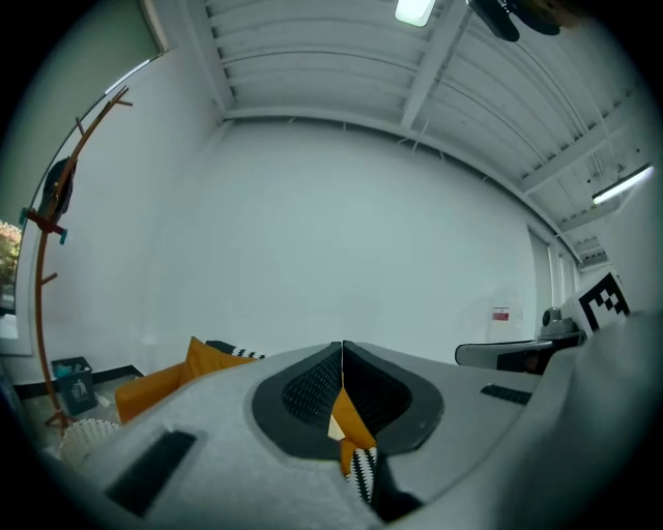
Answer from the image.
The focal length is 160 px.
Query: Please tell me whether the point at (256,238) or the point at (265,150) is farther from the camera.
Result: The point at (265,150).
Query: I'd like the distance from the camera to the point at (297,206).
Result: 107.7 centimetres.
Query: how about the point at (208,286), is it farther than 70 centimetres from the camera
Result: Yes.
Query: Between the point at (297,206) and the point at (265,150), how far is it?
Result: 73.5 centimetres.
